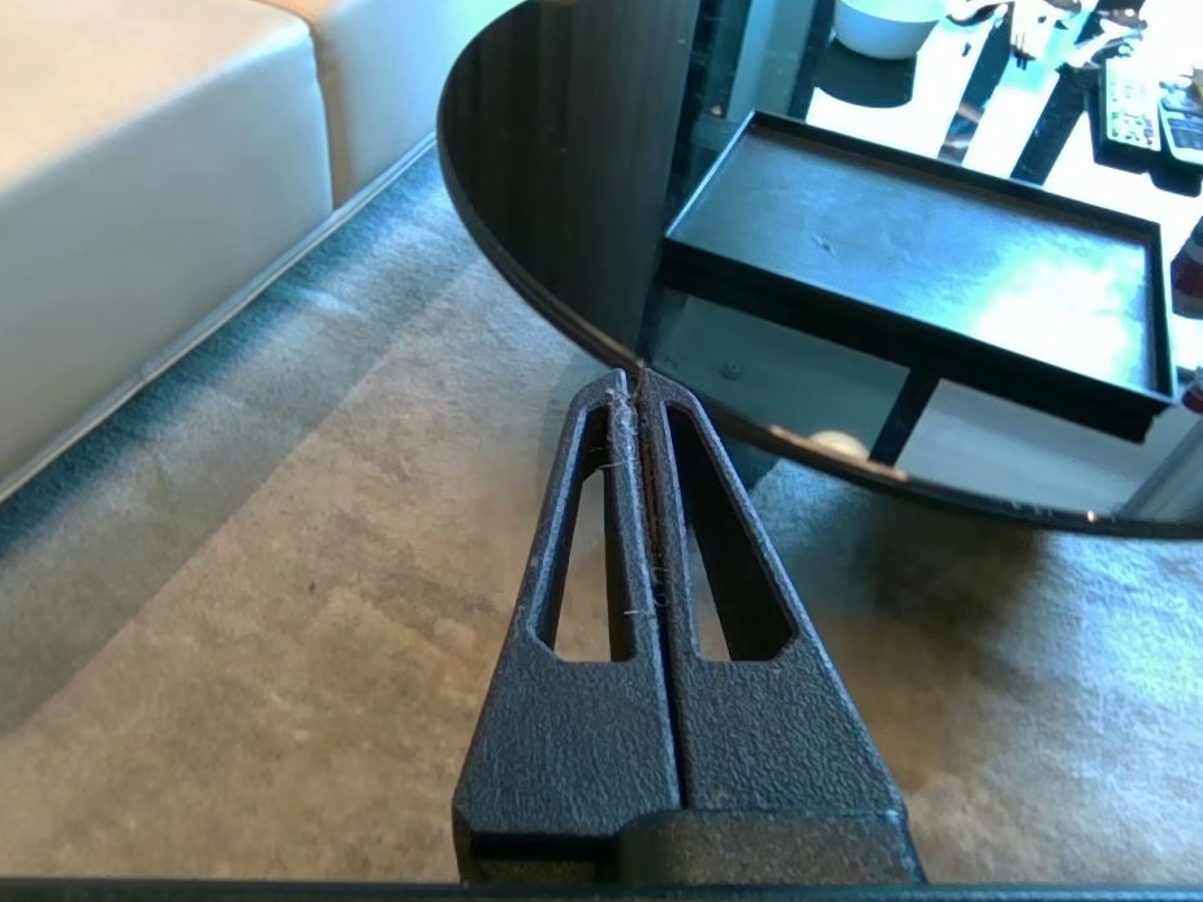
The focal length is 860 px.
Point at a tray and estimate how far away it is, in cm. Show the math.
Location: (954, 272)
Edges: (699, 185), (1168, 340)
Span in the image = √((1168 − 699)² + (340 − 185)²) = 494 px
True span ≈ 36.1 cm
Depth = focal length × true span / span in the image = 860 × 36.1 / 494 = 62.8 cm
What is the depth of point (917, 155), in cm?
74.4
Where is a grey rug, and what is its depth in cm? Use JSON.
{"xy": [156, 691], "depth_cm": 84.4}
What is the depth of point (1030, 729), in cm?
87.3
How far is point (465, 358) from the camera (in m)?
1.197
